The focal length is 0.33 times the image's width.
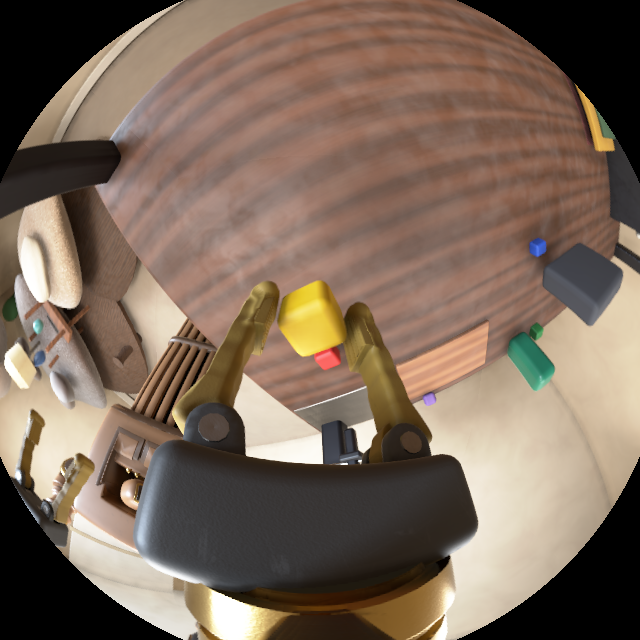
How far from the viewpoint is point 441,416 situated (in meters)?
1.631

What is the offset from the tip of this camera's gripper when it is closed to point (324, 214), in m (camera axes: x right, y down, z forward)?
(0.011, -0.122, 0.095)

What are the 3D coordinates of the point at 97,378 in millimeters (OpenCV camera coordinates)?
(-1839, 484, 974)

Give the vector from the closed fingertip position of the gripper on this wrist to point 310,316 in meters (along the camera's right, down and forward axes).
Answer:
(0.001, 0.003, -0.031)

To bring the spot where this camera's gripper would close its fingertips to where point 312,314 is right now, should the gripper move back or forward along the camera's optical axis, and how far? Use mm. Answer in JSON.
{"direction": "back", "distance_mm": 32}

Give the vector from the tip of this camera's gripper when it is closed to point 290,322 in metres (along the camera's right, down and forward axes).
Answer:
(-0.009, 0.006, -0.030)

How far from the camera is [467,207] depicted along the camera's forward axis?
21.6 centimetres

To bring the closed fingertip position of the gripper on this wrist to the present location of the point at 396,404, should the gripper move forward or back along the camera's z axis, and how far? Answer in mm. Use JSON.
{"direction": "back", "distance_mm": 58}

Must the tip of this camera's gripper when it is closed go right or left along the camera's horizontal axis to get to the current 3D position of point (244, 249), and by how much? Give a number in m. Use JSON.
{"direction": "left", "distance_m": 0.093}

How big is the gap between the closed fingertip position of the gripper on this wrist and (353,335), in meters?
0.033

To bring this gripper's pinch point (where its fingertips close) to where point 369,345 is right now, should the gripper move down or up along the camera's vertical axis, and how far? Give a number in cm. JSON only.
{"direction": "down", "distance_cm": 1.8}

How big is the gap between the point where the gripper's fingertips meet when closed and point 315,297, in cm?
3.1

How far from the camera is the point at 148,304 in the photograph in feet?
3.766

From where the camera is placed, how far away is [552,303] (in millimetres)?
314

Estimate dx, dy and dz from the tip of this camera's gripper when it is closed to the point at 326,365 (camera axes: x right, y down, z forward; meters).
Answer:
(0.016, 0.078, 0.193)

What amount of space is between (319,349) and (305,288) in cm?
3.6

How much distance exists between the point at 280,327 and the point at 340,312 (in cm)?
3.7

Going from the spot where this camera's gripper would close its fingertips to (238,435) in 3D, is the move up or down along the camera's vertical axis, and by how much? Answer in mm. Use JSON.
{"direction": "down", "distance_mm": 37}

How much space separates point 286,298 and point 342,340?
4.1 centimetres

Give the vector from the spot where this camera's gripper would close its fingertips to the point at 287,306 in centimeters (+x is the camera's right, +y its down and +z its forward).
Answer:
(-1.2, -0.2, -2.3)
